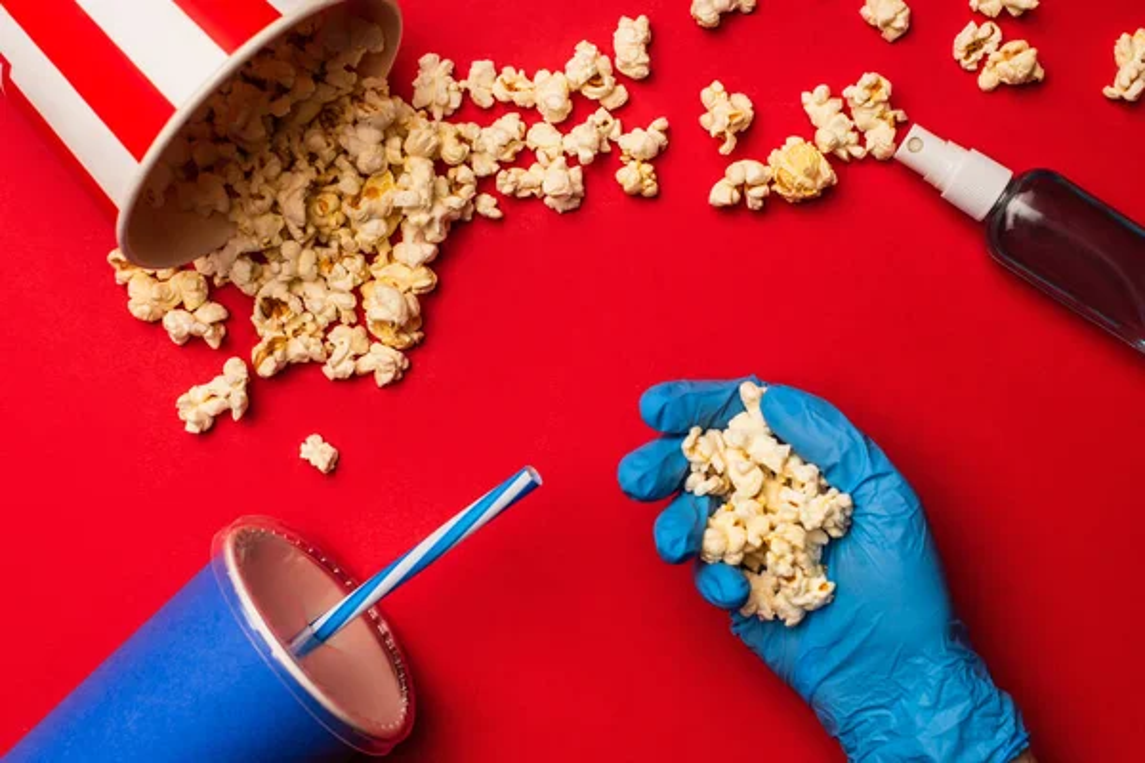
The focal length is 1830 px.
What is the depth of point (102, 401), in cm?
72.3
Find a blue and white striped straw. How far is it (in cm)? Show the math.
Location: (416, 559)
Edge pixels: (292, 651), (535, 472)
Apparent size = sqrt((535 - 292)**2 + (651 - 472)**2) = 302 px
Actual size ~ 10.4 cm
Depth = focal length * actual size / apparent size = 1830 * 10.4 / 302 = 63.0 cm
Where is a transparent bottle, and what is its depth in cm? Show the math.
Location: (1044, 231)
Edge pixels: (909, 132), (1144, 304)
Apparent size = sqrt((1144 - 909)**2 + (304 - 132)**2) = 291 px
Actual size ~ 11.0 cm
Depth = focal length * actual size / apparent size = 1830 * 11.0 / 291 = 69.2 cm
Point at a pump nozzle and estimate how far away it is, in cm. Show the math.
Location: (955, 170)
Edge pixels: (903, 140), (999, 197)
Apparent size = sqrt((999 - 903)**2 + (197 - 140)**2) = 112 px
Actual size ~ 4.2 cm
Depth = focal length * actual size / apparent size = 1830 * 4.2 / 112 = 68.6 cm
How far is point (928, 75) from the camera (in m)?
0.711
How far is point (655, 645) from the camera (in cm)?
70.8
